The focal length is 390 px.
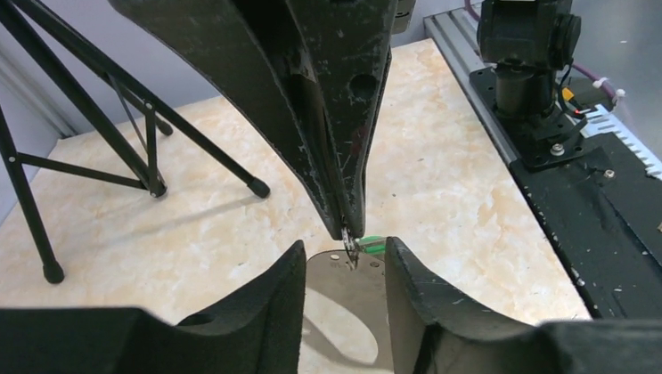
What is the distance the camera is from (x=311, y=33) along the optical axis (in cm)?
8.1

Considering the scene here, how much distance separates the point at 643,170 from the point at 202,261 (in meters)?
0.463

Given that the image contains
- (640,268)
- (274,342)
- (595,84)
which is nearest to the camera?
(274,342)

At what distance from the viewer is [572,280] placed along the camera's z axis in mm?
312

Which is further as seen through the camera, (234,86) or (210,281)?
(210,281)

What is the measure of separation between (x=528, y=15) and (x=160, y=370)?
400mm

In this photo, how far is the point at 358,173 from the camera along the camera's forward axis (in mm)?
126

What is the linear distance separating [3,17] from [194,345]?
17.91 inches

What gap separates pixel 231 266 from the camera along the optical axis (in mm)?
419

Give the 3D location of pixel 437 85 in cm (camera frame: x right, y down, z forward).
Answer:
(15.2, -14.6, 54.7)

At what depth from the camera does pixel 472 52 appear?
57.5cm

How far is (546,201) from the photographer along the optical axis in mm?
365

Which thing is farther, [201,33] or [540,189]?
[540,189]

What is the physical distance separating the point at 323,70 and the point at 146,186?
482 millimetres

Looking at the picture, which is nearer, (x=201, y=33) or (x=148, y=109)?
(x=201, y=33)

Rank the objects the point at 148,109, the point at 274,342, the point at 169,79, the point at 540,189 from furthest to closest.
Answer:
the point at 169,79 → the point at 148,109 → the point at 540,189 → the point at 274,342

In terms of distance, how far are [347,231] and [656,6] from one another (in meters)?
0.654

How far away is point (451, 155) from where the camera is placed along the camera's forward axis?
0.445 metres

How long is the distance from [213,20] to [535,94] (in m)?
0.419

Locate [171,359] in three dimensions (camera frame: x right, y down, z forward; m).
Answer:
(-0.016, 0.017, 0.038)

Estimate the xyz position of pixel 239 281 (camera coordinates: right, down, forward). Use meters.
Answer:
(-0.095, 0.099, 0.402)

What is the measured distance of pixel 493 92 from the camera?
0.490 meters

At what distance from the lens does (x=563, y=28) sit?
34.3cm
